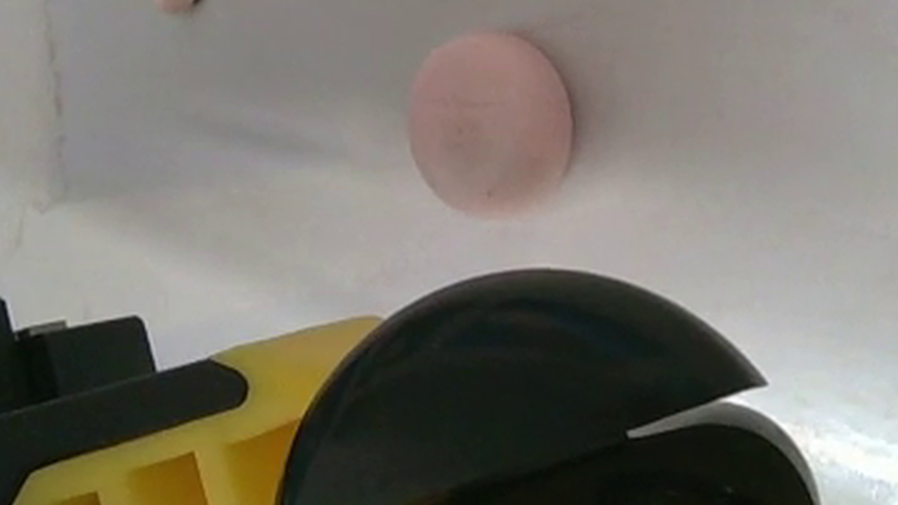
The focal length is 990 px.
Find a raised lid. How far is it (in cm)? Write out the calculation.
Pixel: (489, 363)
Edge pixels: (295, 438), (695, 316)
Span in pixels = sqrt((695 - 295)**2 + (438 - 316)**2) = 418 px
Physical span ~ 3.7 cm
Distance = focal length * physical span / span in pixels = 990 * 3.7 / 418 = 8.8 cm
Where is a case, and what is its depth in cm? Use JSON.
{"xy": [724, 473], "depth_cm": 9.0}
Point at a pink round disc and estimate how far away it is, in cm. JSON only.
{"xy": [491, 118], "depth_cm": 24.8}
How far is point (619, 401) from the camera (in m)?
0.080
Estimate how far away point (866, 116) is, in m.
0.207
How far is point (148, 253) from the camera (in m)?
0.404
